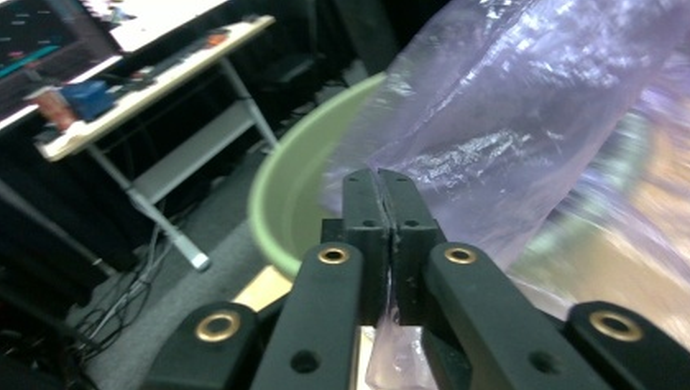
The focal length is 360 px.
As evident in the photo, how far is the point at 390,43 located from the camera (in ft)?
4.71

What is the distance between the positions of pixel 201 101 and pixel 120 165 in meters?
0.54

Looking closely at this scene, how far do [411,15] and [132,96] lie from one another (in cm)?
111.8

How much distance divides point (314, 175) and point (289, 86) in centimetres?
168.5

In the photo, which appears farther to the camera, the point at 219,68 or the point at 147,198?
the point at 219,68

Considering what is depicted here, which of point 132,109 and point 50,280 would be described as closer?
point 132,109

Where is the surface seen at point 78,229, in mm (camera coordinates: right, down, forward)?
(-1250, 162, 1661)

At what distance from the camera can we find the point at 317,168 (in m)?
0.29

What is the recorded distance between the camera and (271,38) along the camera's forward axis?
2.18m

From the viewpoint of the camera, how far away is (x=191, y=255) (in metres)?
1.69

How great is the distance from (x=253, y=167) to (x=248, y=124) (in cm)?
27.2

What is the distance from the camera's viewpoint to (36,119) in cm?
139.4

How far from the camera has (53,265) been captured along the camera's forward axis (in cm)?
167.3

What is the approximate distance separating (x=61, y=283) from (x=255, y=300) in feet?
5.80

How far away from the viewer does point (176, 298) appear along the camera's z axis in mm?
1548

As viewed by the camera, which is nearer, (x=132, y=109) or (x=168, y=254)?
(x=132, y=109)

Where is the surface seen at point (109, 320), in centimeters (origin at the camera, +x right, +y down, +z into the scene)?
(-106.6, 56.5, 160.3)

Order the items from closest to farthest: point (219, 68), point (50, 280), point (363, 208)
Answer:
1. point (363, 208)
2. point (50, 280)
3. point (219, 68)

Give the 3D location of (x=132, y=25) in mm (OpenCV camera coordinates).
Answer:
(-936, -745, 1561)

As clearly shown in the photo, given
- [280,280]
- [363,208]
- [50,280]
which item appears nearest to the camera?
[363,208]

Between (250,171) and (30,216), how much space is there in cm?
103.6

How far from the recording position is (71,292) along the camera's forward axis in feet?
5.63

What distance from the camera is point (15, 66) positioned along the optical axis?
4.415 feet
